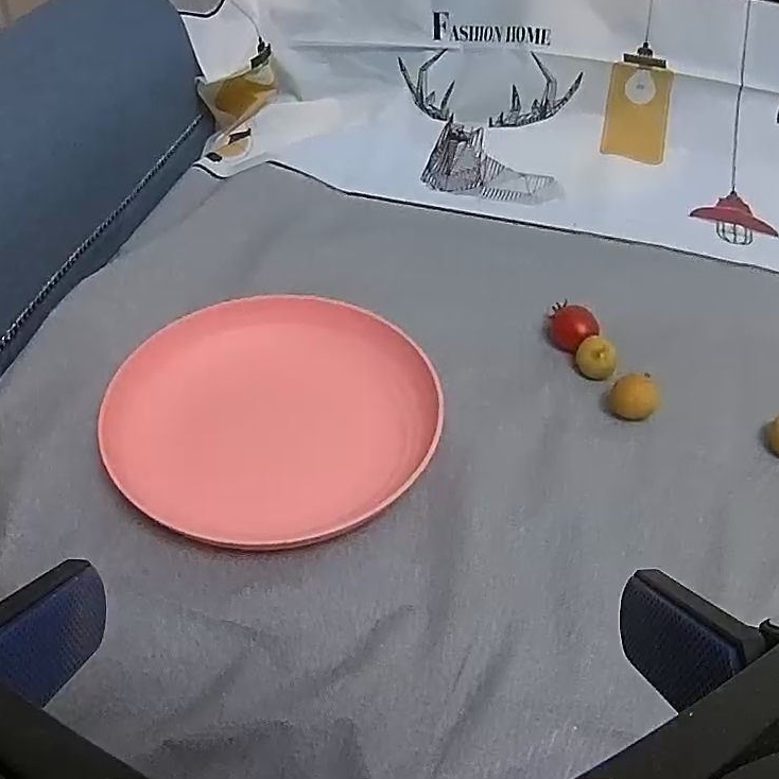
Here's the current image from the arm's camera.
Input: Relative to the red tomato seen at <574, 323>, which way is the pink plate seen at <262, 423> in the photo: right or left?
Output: left
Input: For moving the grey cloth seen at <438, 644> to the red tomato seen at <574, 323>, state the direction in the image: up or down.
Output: up
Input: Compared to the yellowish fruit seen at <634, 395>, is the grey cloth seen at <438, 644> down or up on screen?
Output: down
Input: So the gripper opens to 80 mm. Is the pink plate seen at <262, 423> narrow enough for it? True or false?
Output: false
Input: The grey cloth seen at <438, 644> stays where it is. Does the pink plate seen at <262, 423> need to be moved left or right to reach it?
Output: right
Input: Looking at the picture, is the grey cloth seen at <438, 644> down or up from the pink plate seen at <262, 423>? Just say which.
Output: down
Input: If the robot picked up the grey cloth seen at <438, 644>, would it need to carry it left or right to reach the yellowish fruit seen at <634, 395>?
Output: right
